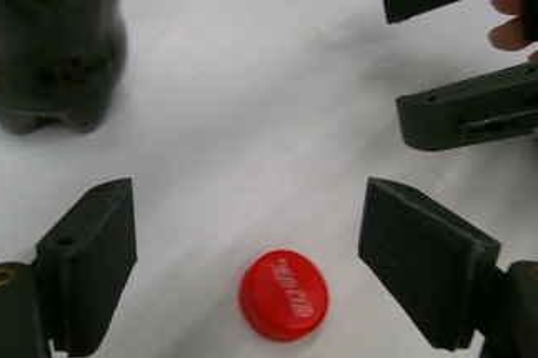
Planning a pinch grasp on the cap: how wide is it (centimeters)? Reply in plain English.
Somewhere near 3.0 centimetres.
The cap is how far from the camera (centimeters)? Reply in plain English.
Roughly 12.3 centimetres.
